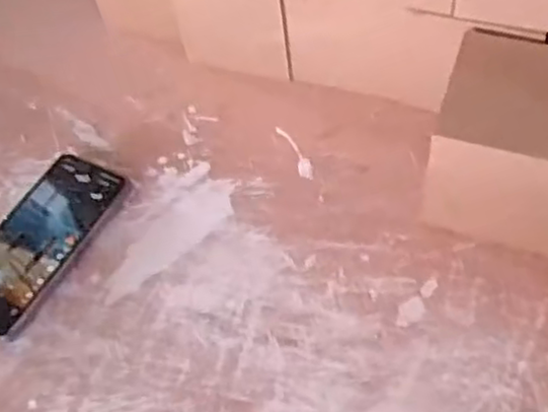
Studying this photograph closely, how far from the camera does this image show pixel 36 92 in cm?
69.8

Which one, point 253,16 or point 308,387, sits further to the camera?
point 253,16

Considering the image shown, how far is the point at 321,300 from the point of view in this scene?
547 mm

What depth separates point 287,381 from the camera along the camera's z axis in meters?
0.514

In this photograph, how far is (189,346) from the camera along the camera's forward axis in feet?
1.762

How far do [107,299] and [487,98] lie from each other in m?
0.325

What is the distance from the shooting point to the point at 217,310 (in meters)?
0.550

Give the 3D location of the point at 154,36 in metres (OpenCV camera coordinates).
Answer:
(-0.120, -0.170, 0.708)

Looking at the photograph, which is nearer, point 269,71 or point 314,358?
point 314,358

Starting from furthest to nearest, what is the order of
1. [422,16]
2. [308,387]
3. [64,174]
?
[64,174]
[422,16]
[308,387]

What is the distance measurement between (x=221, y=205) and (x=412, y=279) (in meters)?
0.169

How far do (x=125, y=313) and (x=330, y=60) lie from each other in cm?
28.4

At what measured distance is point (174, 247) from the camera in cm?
58.4

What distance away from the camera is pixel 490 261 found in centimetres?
55.6

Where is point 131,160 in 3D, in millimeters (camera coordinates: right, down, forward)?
(-128, -41, 641)

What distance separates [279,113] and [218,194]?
0.105m

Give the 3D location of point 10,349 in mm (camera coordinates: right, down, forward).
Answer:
(-197, 107, 546)

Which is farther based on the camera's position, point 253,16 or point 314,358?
point 253,16

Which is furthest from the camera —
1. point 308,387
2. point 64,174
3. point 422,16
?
point 64,174

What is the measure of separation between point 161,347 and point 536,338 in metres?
0.272

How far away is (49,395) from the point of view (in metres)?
0.526

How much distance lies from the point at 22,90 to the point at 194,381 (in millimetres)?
352

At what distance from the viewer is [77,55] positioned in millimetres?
724
